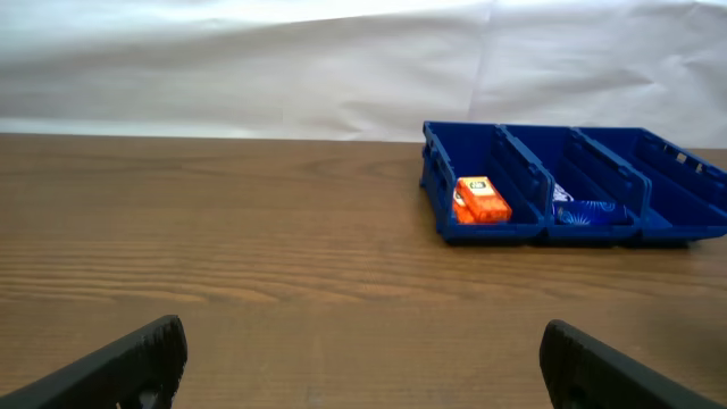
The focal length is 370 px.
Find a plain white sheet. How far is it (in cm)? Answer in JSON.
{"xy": [233, 68], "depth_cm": 55.0}
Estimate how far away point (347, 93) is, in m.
0.57
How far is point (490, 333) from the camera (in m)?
0.30
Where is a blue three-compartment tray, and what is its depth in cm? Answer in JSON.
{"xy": [617, 165], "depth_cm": 39.1}
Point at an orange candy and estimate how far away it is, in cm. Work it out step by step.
Position in the image: (491, 210)
Edges: (465, 177), (498, 220)
Span in the image = sqrt((498 - 465)^2 + (220 - 177)^2) = 54 px
True span ≈ 6.0 cm
Depth = focal length * true span / span in the image = 370 * 6.0 / 54 = 41.1 cm
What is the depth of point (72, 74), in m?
0.55
